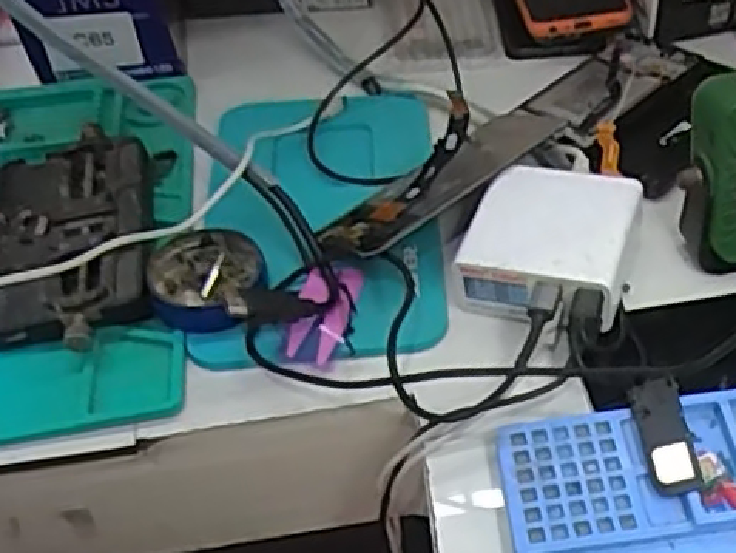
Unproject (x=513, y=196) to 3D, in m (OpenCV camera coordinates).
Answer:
(0.082, -0.045, 0.514)

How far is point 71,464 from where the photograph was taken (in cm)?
48.1

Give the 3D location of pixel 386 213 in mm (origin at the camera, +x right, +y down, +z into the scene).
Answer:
(12, -35, 527)

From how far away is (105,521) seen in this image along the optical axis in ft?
1.705

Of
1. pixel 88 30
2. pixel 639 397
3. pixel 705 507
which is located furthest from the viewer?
pixel 88 30

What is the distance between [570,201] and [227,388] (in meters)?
0.206

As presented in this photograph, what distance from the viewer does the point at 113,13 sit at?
24.93 inches

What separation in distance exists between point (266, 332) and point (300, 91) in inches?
8.44

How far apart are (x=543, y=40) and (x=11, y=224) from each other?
360mm

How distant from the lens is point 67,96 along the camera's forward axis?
2.171ft

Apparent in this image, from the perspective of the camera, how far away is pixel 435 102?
634mm

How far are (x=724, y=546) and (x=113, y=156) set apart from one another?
412 millimetres

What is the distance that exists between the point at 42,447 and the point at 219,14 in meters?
0.375

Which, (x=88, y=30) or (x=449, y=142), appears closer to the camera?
(x=449, y=142)

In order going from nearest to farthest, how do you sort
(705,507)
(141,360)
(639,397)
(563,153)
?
(705,507)
(639,397)
(141,360)
(563,153)

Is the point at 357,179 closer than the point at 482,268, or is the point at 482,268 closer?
the point at 482,268

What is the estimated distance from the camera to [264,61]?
68.7 centimetres

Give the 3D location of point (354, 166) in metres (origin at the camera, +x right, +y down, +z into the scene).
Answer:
(-0.007, -0.068, 0.587)

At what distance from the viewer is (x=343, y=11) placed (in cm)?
72.5

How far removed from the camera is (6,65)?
2.517ft

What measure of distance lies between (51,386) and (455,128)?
0.823 ft

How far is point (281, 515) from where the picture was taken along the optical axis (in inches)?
21.09

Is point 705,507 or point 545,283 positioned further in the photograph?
point 545,283
